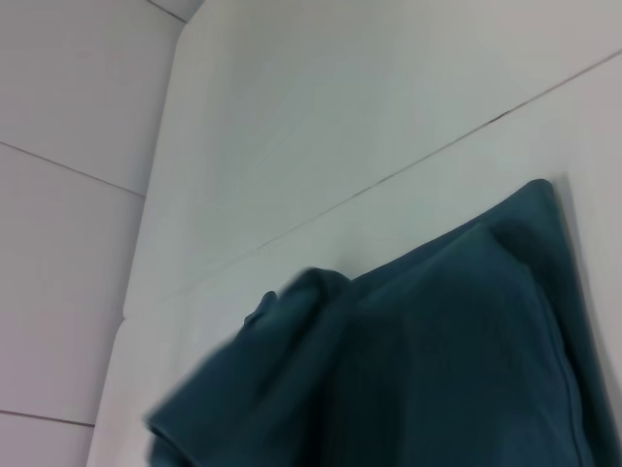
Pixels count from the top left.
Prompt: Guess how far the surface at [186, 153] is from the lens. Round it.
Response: 90 cm

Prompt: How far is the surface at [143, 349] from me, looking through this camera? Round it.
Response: 79 cm

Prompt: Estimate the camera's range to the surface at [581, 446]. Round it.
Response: 28 cm

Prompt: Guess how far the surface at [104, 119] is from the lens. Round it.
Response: 99 cm

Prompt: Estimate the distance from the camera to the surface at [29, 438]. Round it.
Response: 82 cm

